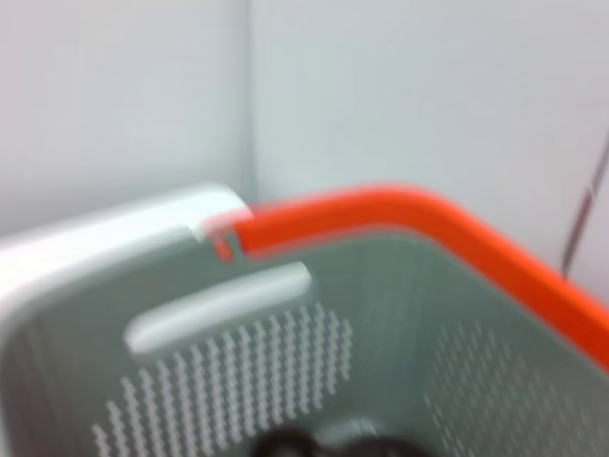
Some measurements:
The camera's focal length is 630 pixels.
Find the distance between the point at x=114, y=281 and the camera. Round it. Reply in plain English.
I'd estimate 34 centimetres.
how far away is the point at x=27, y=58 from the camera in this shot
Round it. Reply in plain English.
About 59 centimetres from the camera.
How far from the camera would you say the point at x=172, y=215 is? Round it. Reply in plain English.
Approximately 70 centimetres.
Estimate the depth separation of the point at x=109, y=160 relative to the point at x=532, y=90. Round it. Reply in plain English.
25 centimetres.
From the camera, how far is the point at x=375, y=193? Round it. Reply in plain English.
About 41 centimetres from the camera.
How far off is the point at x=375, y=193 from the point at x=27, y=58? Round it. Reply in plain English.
approx 37 centimetres
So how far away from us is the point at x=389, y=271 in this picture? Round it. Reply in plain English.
Estimated at 44 centimetres.
